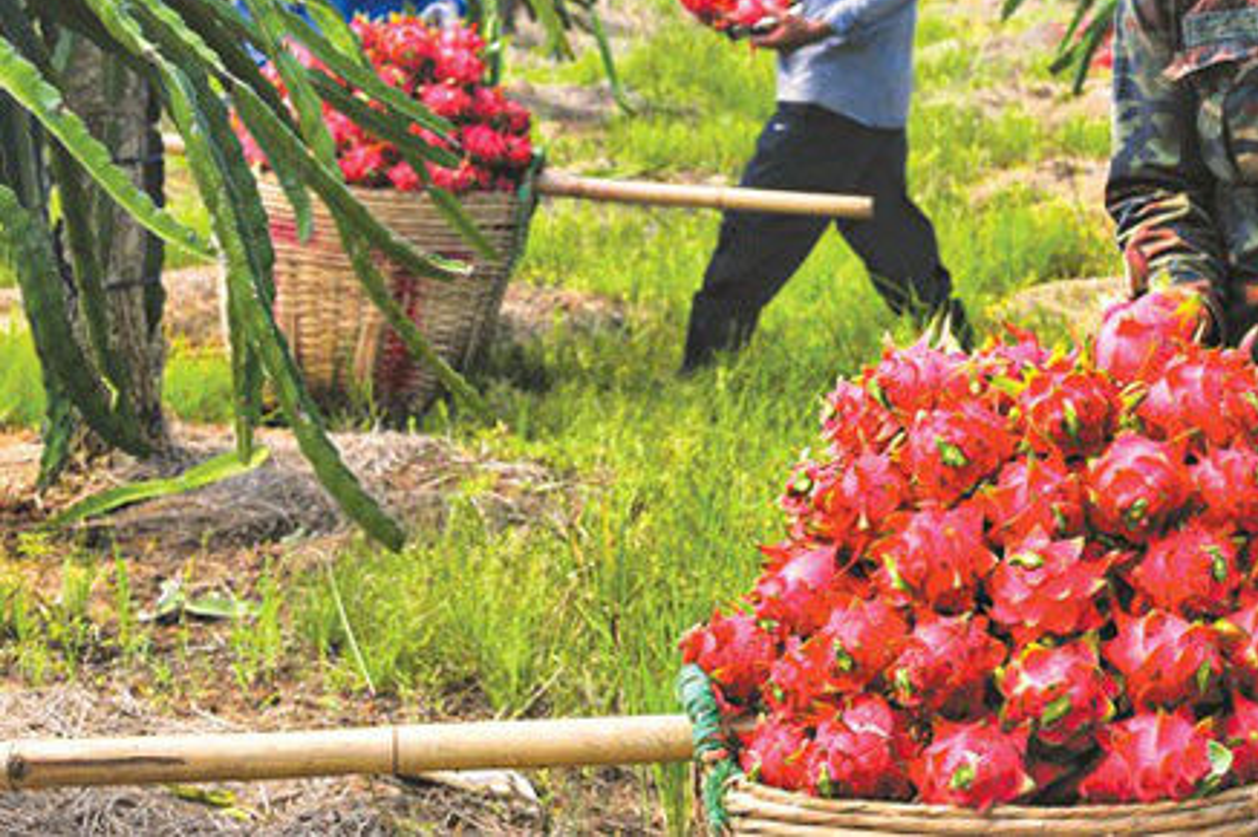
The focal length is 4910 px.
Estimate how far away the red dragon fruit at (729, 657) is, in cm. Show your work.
Edges: (687, 632), (760, 697)
True size ≈ 7.9 cm
Size in pixels = √((760 − 687)² + (697 − 632)²) = 98 px
Distance from the camera = focal length × true size / size in pixels = 4910 × 7.9 / 98 = 395.8 cm
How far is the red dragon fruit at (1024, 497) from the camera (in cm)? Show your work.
Edges: (976, 500), (1084, 500)
True size ≈ 8.6 cm
Size in pixels = 1084 − 976 = 108 px
Distance from the camera = focal length × true size / size in pixels = 4910 × 8.6 / 108 = 391.0 cm
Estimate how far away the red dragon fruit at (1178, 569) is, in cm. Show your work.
Edges: (1126, 580), (1243, 580)
True size ≈ 9.2 cm
Size in pixels = 1243 − 1126 = 117 px
Distance from the camera = focal length × true size / size in pixels = 4910 × 9.2 / 117 = 386.1 cm
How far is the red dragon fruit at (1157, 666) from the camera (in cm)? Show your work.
Edges: (1104, 658), (1223, 658)
True size ≈ 9.3 cm
Size in pixels = 1223 − 1104 = 119 px
Distance from the camera = focal length × true size / size in pixels = 4910 × 9.3 / 119 = 383.7 cm
